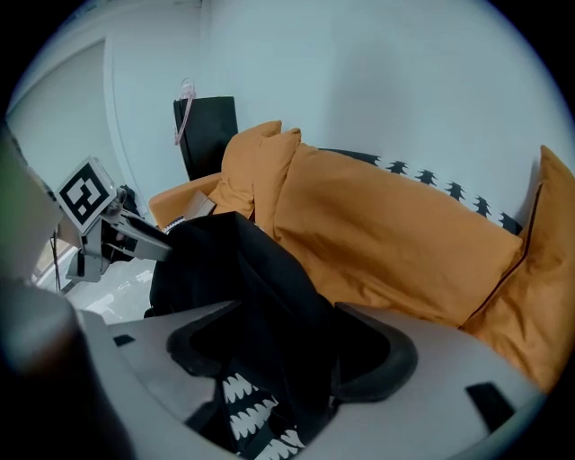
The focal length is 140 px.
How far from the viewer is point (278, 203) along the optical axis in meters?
0.354

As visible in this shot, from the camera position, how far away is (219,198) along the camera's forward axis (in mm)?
564

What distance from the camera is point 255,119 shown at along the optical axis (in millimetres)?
591

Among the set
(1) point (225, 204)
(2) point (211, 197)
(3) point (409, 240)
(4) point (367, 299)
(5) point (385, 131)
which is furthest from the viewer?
(2) point (211, 197)

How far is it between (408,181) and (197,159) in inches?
40.46

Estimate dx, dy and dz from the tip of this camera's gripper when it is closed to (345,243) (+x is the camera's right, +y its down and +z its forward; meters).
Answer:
(0.097, -0.038, 0.092)

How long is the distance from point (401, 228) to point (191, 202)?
2.604 feet

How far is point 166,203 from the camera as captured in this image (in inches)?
22.66

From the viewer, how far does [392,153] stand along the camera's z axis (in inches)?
9.79

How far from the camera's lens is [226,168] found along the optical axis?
577mm

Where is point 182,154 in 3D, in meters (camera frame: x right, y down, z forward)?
(-0.643, -0.492, 0.651)

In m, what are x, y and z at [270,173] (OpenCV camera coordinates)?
(-0.048, -0.183, 0.390)

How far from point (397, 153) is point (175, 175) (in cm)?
160.0

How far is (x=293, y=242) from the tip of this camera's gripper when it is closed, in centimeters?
18.1

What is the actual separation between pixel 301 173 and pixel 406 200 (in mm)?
211

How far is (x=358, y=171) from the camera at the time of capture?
203 millimetres

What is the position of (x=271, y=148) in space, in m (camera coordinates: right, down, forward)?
(-0.045, -0.261, 0.374)

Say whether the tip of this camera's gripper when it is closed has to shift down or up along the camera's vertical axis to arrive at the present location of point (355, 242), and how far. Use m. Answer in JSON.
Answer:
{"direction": "up", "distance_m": 0.041}

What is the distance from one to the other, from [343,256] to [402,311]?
119mm

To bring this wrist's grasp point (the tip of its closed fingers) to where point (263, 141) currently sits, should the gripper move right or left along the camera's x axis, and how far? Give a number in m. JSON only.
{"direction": "left", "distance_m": 0.073}

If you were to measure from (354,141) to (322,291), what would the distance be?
385mm

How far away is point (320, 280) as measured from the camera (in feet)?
0.744

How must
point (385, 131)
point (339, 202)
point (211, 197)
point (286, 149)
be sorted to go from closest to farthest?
point (339, 202), point (385, 131), point (286, 149), point (211, 197)

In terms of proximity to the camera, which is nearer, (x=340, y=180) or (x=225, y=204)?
(x=340, y=180)

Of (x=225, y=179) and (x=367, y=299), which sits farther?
(x=225, y=179)

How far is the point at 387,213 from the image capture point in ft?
0.524

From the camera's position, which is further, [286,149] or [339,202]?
[286,149]
